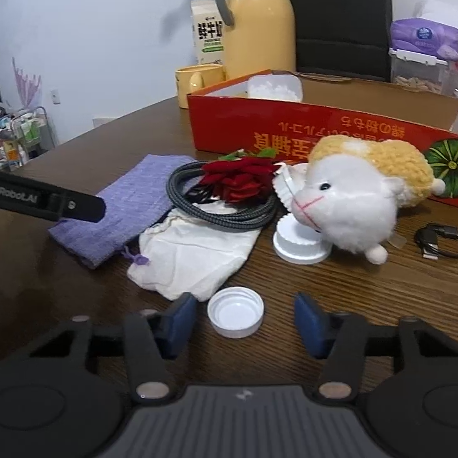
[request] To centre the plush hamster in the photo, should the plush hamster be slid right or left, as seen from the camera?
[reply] Left
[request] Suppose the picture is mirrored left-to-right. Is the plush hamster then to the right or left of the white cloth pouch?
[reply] Left
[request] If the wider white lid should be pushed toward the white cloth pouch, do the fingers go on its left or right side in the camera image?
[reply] Right
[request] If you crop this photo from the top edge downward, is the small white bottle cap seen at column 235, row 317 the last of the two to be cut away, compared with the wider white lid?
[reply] Yes
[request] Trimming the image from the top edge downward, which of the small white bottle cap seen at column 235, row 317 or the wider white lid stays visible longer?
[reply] The small white bottle cap
